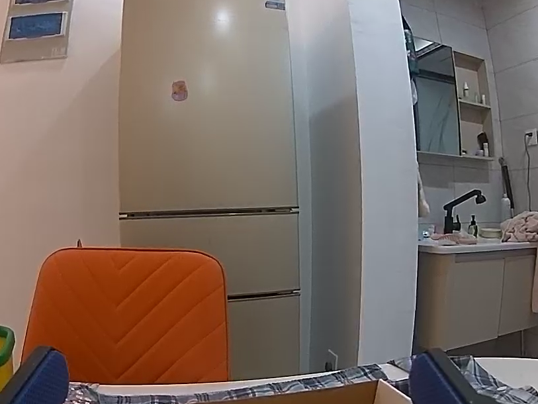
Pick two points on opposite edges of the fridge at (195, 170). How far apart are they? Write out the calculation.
Physical size ~ 51.7 cm
Edges: (119, 172), (295, 168)
Apparent size = sqrt((295 - 119)**2 + (172 - 168)**2) = 176 px
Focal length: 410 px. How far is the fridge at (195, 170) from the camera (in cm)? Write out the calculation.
Depth = focal length * physical size / apparent size = 410 * 51.7 / 176 = 120.4 cm
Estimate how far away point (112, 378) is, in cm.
60.4
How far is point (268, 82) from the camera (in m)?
1.183
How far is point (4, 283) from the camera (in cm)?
152.1
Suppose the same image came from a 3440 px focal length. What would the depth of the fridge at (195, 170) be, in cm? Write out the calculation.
Depth = focal length * physical size / apparent size = 3440 * 51.7 / 176 = 1010.5 cm
